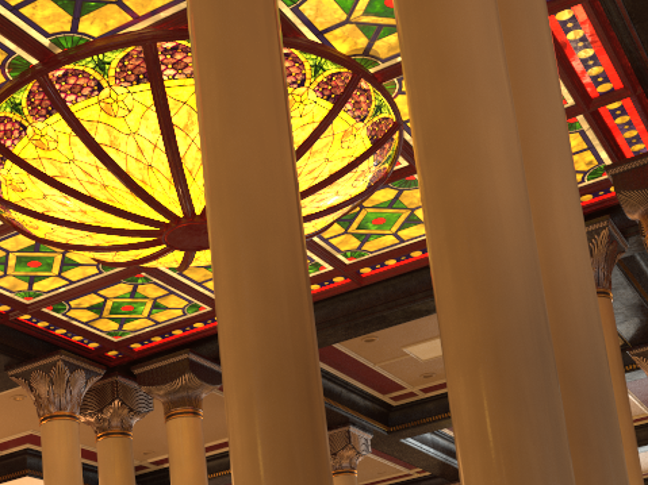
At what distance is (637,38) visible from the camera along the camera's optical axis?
291 inches

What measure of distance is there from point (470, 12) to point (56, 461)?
292 inches

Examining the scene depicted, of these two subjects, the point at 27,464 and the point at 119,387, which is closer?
the point at 119,387

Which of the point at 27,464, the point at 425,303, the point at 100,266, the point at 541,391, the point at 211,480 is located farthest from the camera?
the point at 211,480

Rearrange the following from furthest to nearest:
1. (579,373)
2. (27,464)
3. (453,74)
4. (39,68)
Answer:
(27,464), (39,68), (579,373), (453,74)

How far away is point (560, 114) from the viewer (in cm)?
490

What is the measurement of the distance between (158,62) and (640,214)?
3717mm

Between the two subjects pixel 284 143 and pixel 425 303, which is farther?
pixel 425 303

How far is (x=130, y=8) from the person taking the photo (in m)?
6.99

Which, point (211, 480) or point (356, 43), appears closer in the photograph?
point (356, 43)

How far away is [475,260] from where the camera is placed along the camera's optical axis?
378 centimetres

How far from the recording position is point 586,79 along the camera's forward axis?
27.1 ft

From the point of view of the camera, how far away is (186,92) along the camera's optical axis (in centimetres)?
728

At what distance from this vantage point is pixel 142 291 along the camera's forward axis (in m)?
10.4

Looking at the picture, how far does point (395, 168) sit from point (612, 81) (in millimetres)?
1638

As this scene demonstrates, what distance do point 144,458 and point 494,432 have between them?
1226 centimetres

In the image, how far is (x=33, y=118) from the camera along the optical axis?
24.4ft

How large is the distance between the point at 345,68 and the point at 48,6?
5.92 ft

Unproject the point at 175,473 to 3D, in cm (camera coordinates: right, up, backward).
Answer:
(-137, -213, -1079)

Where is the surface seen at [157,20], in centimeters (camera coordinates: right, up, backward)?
(-97, 122, -711)

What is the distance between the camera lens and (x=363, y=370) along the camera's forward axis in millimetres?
13135

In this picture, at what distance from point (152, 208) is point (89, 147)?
0.65m

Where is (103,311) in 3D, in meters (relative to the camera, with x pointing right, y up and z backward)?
(-1.98, -0.62, -10.70)
